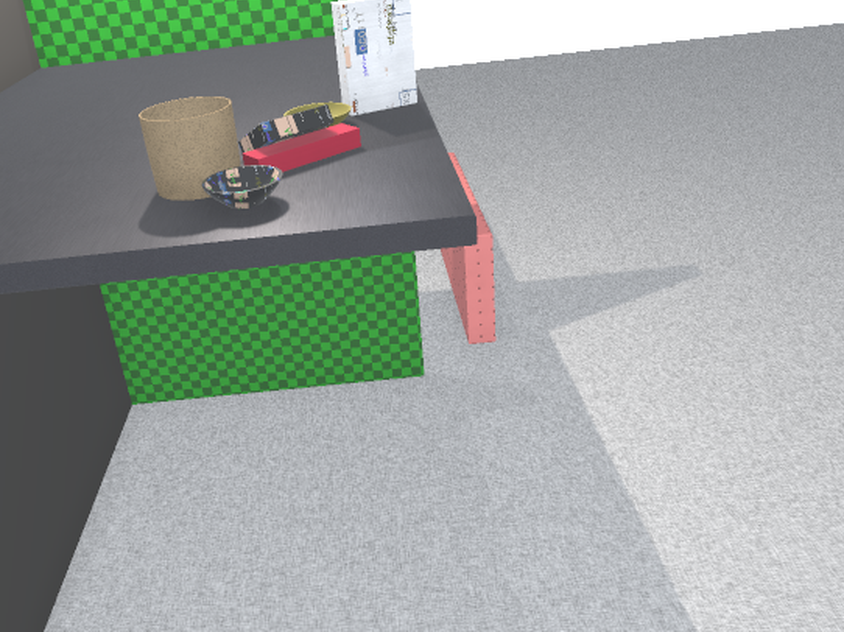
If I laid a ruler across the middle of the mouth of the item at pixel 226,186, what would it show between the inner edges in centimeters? 7.5
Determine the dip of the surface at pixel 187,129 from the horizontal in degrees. 90
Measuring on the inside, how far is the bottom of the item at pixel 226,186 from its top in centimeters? 2.3
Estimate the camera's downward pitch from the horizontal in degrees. 30
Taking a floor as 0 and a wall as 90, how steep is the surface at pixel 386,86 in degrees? 90
